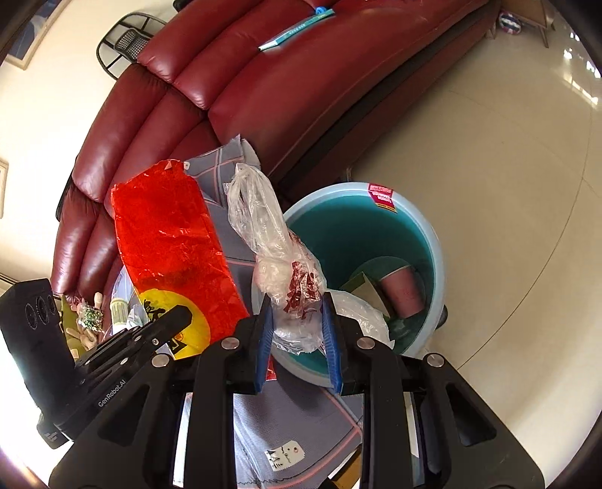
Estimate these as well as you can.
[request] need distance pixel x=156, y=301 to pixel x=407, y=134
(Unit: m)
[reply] roughly 0.871 metres
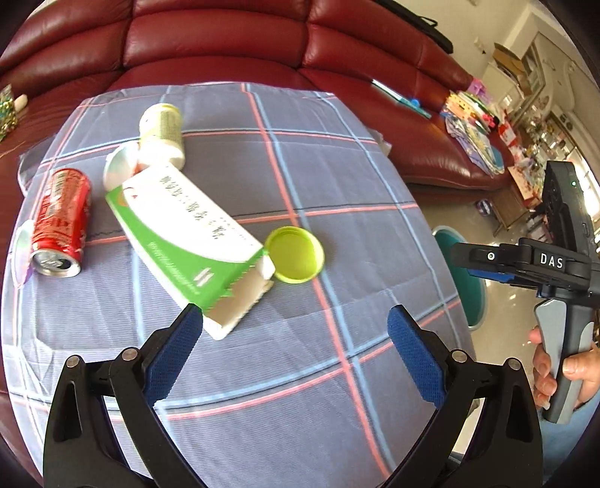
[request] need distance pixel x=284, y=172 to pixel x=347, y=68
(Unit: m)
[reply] roughly 0.897 metres
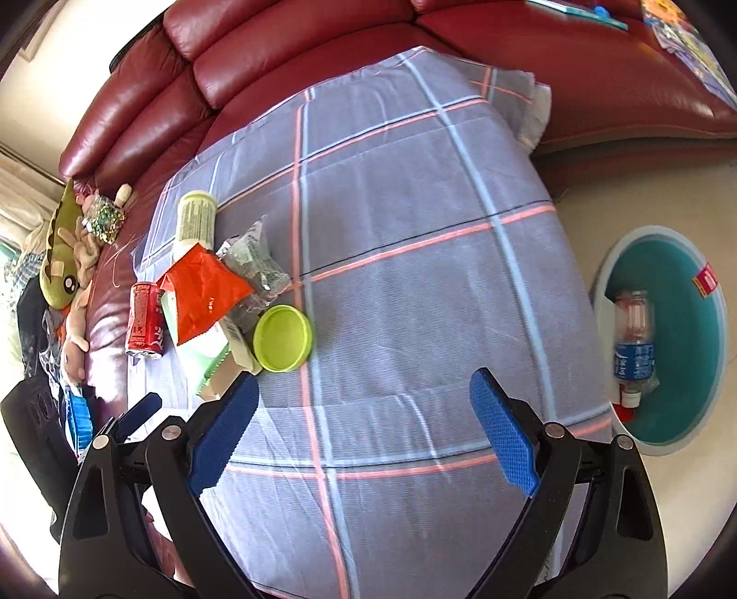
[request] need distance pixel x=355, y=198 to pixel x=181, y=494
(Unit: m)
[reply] roughly 0.247 metres
